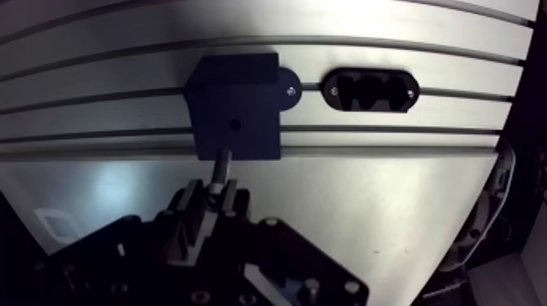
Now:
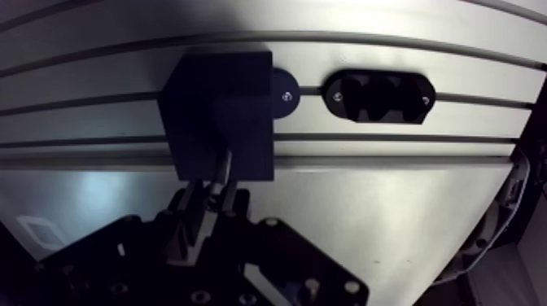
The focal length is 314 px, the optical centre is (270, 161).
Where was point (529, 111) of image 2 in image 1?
[510, 104]
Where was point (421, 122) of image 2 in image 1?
[406, 111]
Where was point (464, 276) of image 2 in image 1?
[467, 284]
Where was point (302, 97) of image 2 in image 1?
[303, 92]
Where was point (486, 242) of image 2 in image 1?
[479, 232]
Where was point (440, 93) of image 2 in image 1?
[425, 88]
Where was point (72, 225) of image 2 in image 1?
[90, 217]
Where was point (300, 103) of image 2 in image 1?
[302, 98]
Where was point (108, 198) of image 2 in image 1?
[127, 188]
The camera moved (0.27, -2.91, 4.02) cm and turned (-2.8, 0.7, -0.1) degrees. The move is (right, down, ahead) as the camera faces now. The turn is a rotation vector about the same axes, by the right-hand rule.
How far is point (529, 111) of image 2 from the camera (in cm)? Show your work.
Same point in image 1: (510, 104)
Lens distortion: too large to triangulate
Estimated depth ≈ 26.0 cm
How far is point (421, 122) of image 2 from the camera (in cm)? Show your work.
Same point in image 1: (406, 111)
Lens distortion: too large to triangulate
Estimated depth ≈ 23.8 cm
